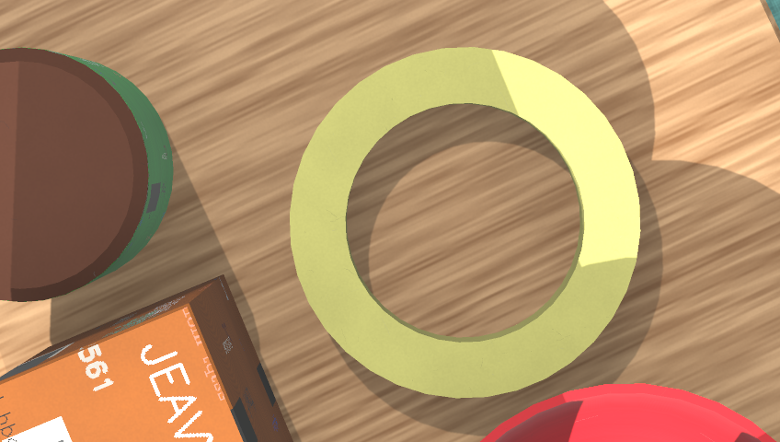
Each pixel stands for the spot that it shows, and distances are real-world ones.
How far off is pixel [709, 350] from pixel [760, 31]?
Answer: About 4 in.
Estimate the distance that separates pixel [457, 81] and pixel [145, 199].
Answer: About 5 in.
I need the actual distance from pixel [647, 81] to pixel [540, 360], not the on-screen one.
Answer: About 4 in.
Need depth of pixel [457, 81] from the camera.
Answer: About 39 in.
How far does the camera sit from pixel [709, 350]?
Answer: About 40 in.
Looking at this photo, what's the depth of pixel [760, 31]?
Answer: About 40 in.
Let me know the depth of pixel [145, 199].
Answer: About 36 in.
